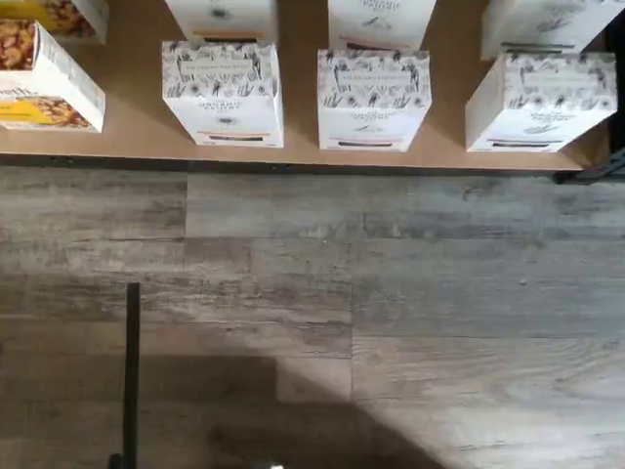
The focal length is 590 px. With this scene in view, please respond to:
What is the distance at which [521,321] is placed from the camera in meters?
0.850

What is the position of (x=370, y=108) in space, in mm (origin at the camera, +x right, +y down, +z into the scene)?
(53, -146, 633)

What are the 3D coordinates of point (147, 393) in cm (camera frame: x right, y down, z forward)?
(-24.6, 21.0, 84.0)

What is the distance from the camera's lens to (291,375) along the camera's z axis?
0.841m

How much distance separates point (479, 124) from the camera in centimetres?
73.3

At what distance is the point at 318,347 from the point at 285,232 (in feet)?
0.573

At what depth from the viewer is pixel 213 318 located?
853mm

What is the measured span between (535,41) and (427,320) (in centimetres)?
39.8

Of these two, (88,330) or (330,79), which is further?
(88,330)

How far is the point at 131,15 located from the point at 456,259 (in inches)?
22.79

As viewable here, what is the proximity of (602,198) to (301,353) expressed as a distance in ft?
1.628

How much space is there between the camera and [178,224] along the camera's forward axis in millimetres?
870

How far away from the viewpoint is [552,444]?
82.9cm

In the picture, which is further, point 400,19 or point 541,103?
point 400,19

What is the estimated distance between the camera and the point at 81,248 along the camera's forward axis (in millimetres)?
866

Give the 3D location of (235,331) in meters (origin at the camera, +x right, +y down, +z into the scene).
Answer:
(-0.123, 0.125, 0.850)

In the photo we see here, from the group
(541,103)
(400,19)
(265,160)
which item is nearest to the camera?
(541,103)

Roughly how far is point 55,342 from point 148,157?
0.982ft

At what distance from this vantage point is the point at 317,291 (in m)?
0.856

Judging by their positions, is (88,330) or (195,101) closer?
(195,101)

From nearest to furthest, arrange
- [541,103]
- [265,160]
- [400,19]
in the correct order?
1. [541,103]
2. [400,19]
3. [265,160]

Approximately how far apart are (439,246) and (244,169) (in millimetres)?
311

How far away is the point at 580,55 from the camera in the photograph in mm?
629
